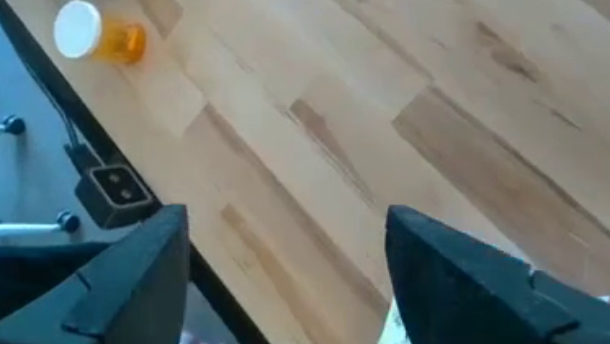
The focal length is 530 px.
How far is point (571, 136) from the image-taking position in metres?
0.335

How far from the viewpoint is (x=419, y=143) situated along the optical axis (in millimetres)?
368

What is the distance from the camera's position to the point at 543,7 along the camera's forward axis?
1.104 feet

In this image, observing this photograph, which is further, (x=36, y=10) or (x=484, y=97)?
(x=36, y=10)

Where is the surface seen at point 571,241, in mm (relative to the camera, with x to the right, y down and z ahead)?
(157, 41, 339)

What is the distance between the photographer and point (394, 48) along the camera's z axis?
371mm

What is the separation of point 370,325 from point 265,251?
0.092m

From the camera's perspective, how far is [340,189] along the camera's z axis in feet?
1.278

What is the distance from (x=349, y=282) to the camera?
39.1 centimetres

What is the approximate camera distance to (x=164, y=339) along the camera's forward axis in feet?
0.275

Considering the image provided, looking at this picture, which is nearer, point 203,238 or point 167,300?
point 167,300

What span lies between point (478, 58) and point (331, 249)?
165mm

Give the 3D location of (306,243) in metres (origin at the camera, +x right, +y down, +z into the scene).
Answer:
(0.000, 0.052, 0.401)

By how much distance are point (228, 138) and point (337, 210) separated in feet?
0.346

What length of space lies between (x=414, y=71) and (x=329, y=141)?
7.7 cm

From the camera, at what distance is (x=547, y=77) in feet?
1.109

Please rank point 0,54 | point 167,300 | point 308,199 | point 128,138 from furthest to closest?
point 0,54 > point 128,138 > point 308,199 > point 167,300

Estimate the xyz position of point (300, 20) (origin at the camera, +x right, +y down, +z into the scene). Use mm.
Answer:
(-5, -114, 396)

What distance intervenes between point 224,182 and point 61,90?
0.204 m

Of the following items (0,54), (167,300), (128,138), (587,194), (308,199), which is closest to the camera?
(167,300)

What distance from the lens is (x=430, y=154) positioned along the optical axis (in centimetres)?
36.5

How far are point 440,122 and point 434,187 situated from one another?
0.044 meters

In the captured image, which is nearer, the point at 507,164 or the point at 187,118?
the point at 507,164
